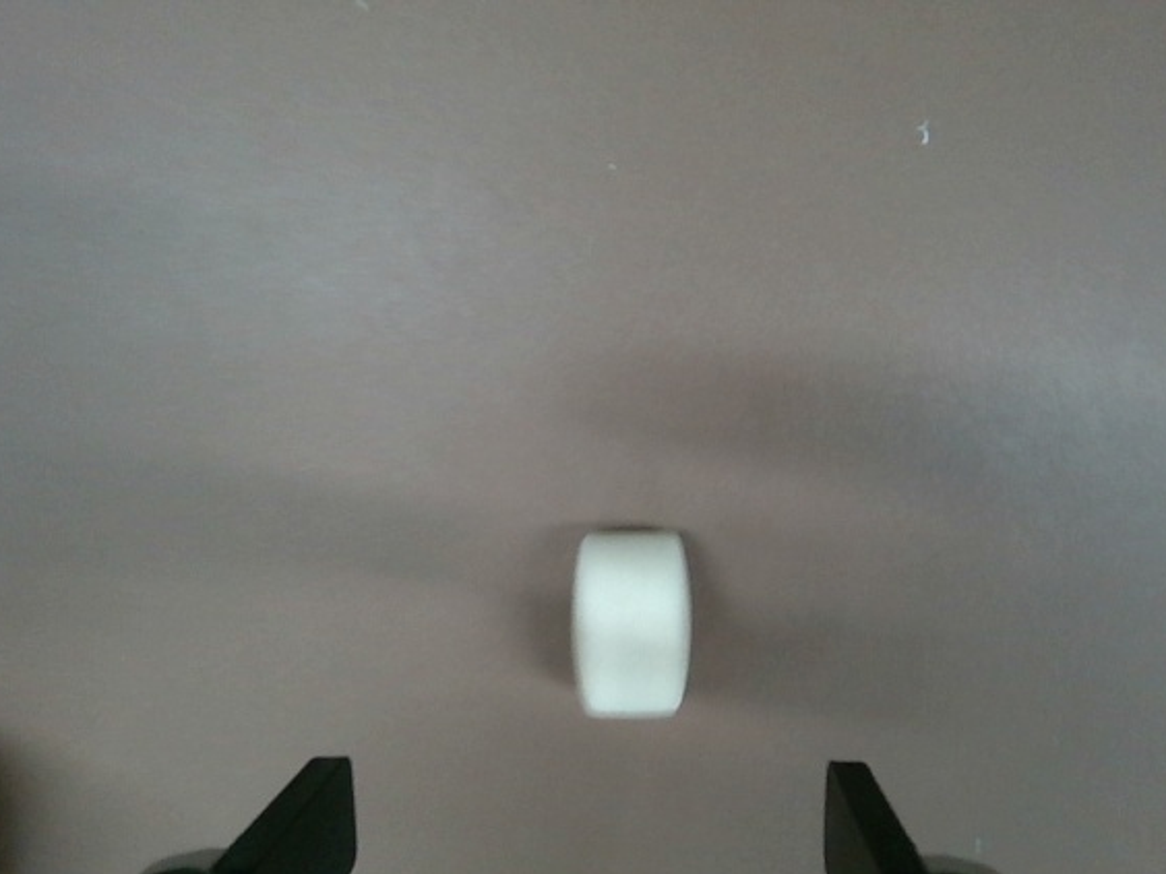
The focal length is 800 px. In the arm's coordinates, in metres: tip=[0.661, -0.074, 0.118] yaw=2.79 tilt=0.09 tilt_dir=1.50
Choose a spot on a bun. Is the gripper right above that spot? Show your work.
Bun: pixel (633, 622)
Where the gripper would land: (599, 655)
Offset right in the picture ≈ 0.011 m
Offset up in the picture ≈ 0.010 m
Picture right, in the arm's axes = (cos(yaw), sin(yaw)) = (cos(2.79), sin(2.79)) = (-0.939, 0.344)
Picture up, in the arm's axes = (-sin(yaw), cos(yaw)) = (-0.344, -0.939)
Move = offset right × picture right + offset up × picture up = 0.011 × (-0.939, 0.344) + 0.010 × (-0.344, -0.939) = (-0.014, -0.006) m
Target = tip + move = (0.661, -0.074) + (-0.014, -0.006) = (0.647, -0.080) m
Distance to move = √((-0.014)² + (-0.006)²) = 0.015 m
Lined up (within 0.02 m)? 0.015 < 0.02, so yes
